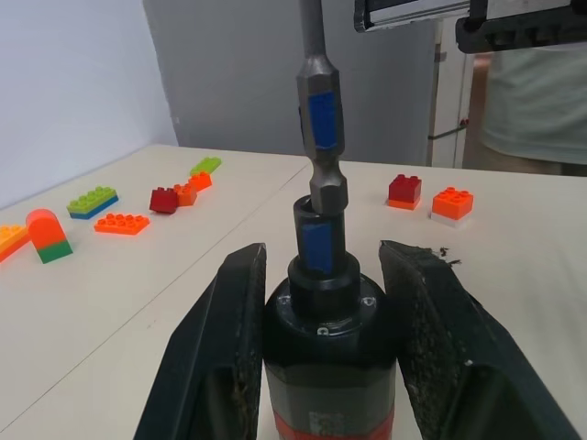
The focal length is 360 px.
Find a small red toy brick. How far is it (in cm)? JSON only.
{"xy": [163, 199], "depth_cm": 44.8}
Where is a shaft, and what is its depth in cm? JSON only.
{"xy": [318, 82], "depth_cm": 6.7}
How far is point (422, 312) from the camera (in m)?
0.069
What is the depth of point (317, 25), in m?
0.068
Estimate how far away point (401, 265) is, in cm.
8.1
